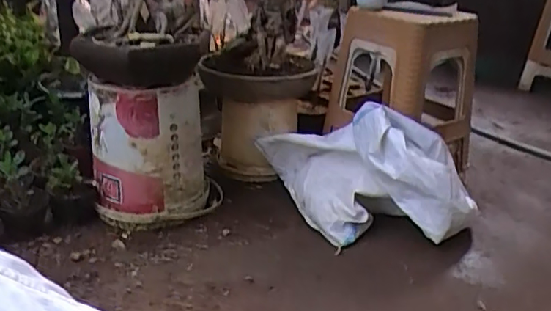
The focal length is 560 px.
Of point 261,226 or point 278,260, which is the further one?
point 261,226

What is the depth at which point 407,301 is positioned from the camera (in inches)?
49.27

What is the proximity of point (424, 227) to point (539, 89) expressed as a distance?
1.410 meters

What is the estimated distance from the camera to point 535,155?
204.4 centimetres

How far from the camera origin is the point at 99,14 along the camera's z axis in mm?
2225

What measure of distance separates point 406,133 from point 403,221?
0.236 metres

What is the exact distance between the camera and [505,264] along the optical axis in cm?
135.1

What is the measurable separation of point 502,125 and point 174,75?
1.438 m

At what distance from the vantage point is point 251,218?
1657 millimetres

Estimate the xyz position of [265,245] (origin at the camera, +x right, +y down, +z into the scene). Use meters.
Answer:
(-0.026, 0.239, 1.476)

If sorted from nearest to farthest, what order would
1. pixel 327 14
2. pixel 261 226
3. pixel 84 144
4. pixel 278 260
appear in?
pixel 278 260, pixel 261 226, pixel 84 144, pixel 327 14

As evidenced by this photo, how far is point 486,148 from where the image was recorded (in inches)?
81.25

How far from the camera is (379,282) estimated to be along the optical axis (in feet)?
4.353

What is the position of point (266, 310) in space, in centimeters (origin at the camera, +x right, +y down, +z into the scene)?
(-2.2, 36.4, 130.4)

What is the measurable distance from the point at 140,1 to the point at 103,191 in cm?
53.8

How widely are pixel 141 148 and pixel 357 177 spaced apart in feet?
1.938

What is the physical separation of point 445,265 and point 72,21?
1864mm

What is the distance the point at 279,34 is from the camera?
224.9 cm

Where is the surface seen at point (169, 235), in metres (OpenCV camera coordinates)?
(-0.288, 0.218, 1.511)

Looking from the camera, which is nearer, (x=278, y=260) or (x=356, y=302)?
(x=356, y=302)

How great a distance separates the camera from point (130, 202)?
1533 millimetres

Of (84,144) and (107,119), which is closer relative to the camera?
(107,119)

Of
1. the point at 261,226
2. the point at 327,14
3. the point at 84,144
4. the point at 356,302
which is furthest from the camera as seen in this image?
the point at 327,14
